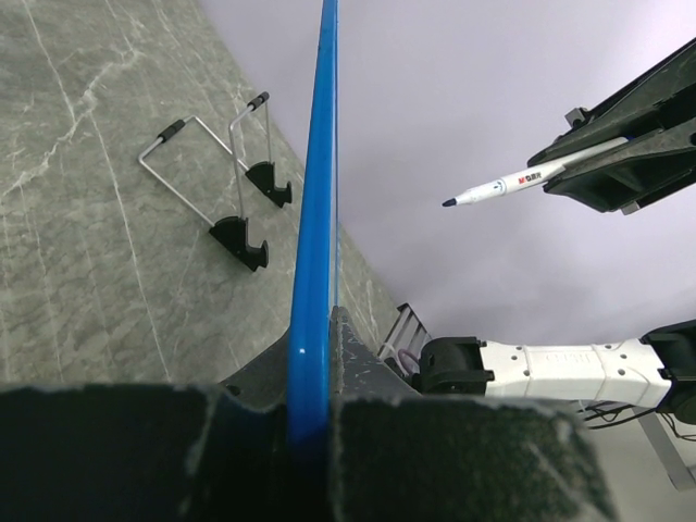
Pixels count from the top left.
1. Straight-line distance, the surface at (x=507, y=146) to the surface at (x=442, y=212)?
about 15.0 centimeters
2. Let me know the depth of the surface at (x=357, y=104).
about 74.5 centimeters
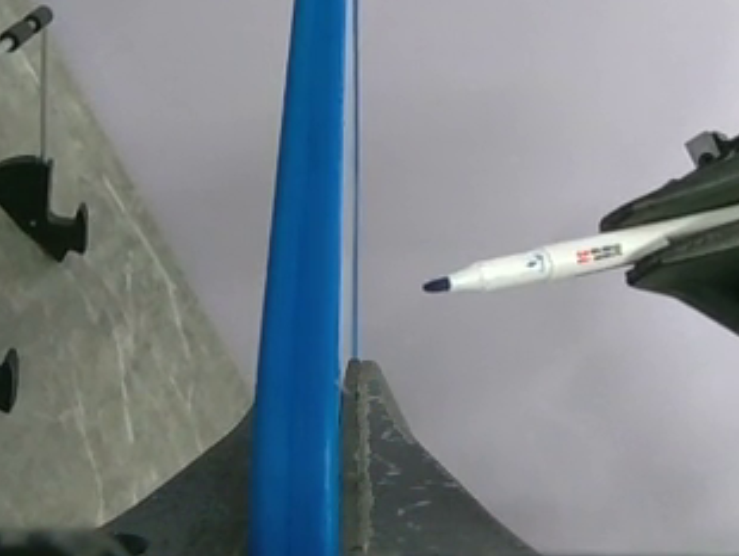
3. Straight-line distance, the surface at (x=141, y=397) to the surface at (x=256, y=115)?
about 26.5 centimeters
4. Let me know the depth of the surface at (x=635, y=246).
about 25.3 centimeters
